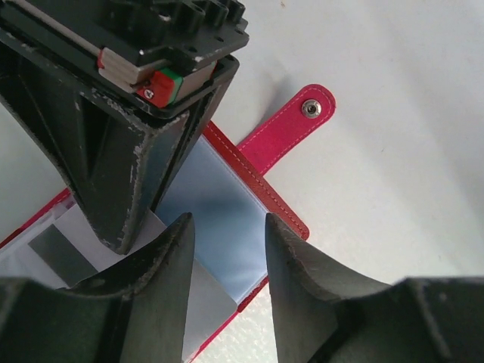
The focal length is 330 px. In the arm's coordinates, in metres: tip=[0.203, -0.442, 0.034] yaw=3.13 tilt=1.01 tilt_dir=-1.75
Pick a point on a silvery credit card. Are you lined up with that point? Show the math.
Silvery credit card: at (209, 302)
Going straight down, the gripper lands at: (223, 221)
Gap right in the image ~ -0.007 m
Gap up in the image ~ -0.038 m
Image right, in the arm's axes = (cos(yaw), sin(yaw)) = (cos(3.13), sin(3.13)) = (-1.000, 0.012)
Image up, in the arm's axes = (-sin(yaw), cos(yaw)) = (-0.012, -1.000)
Move = gap right * image right + gap up * image up = -0.007 * (-1.000, 0.012) + (-0.038) * (-0.012, -1.000) = (0.007, 0.038) m
New position = tip + move = (0.203, -0.442) + (0.007, 0.038) = (0.210, -0.404) m
Length of the move = sqrt(0.007**2 + 0.038**2) = 0.039 m
Lined up (within 0.02 m)? 0.039 >= 0.02, so no
